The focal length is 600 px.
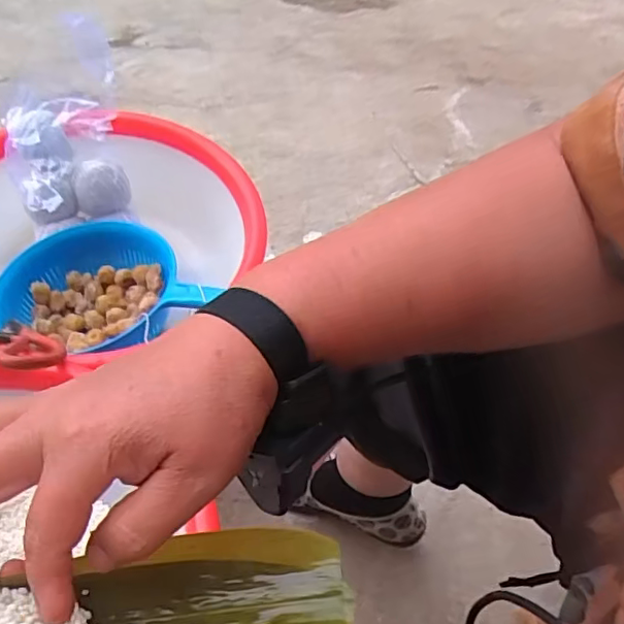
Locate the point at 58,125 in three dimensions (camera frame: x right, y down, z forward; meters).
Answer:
(-0.280, -0.204, 0.655)

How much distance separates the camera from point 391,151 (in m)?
1.623

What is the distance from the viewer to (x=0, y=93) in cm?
160.7

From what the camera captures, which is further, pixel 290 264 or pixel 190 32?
pixel 190 32

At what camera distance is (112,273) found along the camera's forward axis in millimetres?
699

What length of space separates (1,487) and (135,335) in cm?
35.7

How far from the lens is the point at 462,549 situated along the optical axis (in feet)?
2.752

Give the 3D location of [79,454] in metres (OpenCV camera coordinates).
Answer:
(-0.086, 0.052, 0.208)

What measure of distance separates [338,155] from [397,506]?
3.531 ft

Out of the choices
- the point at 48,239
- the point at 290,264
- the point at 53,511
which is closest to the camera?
the point at 53,511

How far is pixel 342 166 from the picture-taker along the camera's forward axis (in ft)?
5.026

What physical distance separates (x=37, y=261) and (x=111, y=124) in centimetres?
18.2

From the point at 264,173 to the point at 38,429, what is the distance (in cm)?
129.1

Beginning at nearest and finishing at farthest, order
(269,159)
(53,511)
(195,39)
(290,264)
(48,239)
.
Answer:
(53,511) < (290,264) < (48,239) < (269,159) < (195,39)

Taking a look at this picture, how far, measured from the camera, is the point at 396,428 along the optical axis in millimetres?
432

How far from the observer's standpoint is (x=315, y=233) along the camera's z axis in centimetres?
131.7

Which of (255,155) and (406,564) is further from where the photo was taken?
(255,155)

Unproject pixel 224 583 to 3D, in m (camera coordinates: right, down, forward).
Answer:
(-0.040, 0.124, 0.258)

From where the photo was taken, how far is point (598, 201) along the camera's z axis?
308 mm

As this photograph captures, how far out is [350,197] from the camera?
1422 millimetres

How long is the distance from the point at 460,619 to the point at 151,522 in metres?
0.660

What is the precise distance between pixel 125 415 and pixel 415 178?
1386 millimetres

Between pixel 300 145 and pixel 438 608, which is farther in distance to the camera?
pixel 300 145
